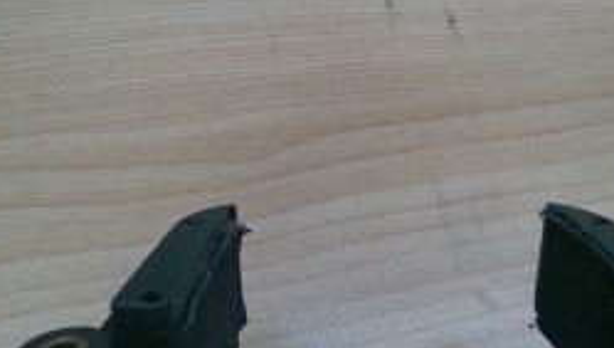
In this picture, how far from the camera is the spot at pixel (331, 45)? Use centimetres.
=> 19.1
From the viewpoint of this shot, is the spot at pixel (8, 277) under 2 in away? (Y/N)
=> N
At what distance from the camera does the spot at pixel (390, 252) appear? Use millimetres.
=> 146
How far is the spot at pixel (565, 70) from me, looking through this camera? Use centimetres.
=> 18.3
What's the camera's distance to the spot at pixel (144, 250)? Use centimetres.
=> 14.7
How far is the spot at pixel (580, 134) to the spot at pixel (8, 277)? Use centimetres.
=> 17.2
